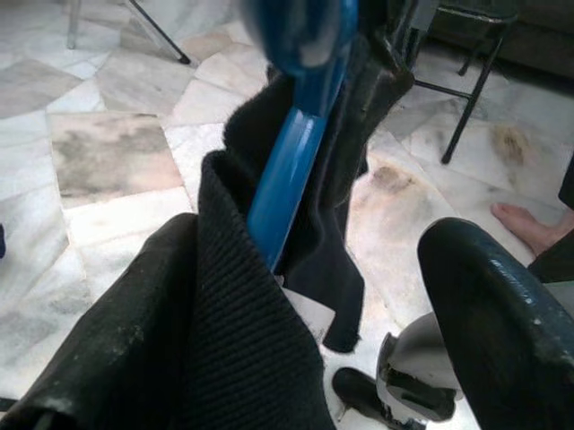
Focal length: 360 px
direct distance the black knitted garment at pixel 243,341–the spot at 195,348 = 1.0 centimetres
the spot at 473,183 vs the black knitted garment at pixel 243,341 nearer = the black knitted garment at pixel 243,341
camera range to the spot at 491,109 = 119.1 centimetres
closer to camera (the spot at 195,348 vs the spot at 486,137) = the spot at 195,348
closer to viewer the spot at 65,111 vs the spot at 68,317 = the spot at 68,317
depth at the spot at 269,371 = 6.5 centimetres
